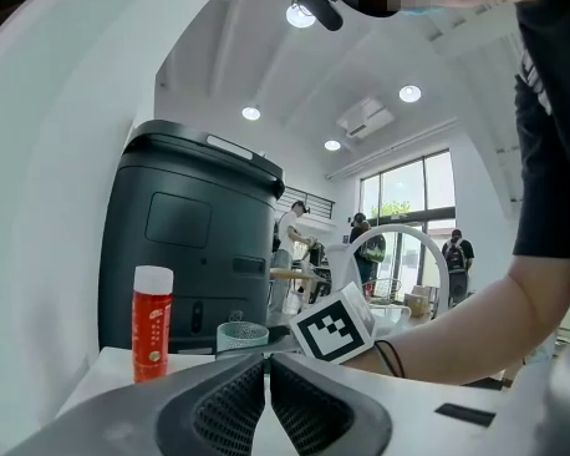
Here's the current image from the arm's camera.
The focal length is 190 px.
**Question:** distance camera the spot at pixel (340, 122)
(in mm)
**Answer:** That's 5532mm.

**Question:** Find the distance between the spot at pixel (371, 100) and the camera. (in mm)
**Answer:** The depth is 4450mm.

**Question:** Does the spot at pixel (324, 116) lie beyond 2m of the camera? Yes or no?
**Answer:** Yes

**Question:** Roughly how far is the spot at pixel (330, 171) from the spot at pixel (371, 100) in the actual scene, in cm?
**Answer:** About 319.0cm apart.

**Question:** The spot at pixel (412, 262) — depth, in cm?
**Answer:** 500.4cm or so.

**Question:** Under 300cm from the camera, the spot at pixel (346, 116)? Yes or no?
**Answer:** No

